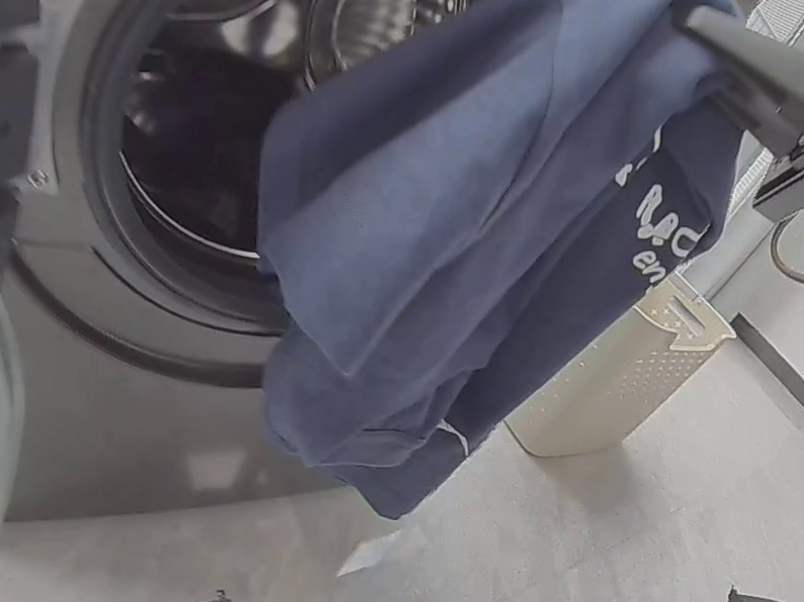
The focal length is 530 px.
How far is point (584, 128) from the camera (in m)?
0.18
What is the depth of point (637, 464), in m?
1.12
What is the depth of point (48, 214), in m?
0.26
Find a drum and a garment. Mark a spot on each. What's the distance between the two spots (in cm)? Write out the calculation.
Drum: at (247, 110), depth ≈ 53.4 cm
Garment: at (472, 214), depth ≈ 17.8 cm
Difference across the image ≈ 33.0 cm
Depth difference = 53.4 - 17.8 = 35.6 cm
Total distance = √(difference across the image² + depth difference²) = √(33.0² + 35.6²) = 48.5 cm
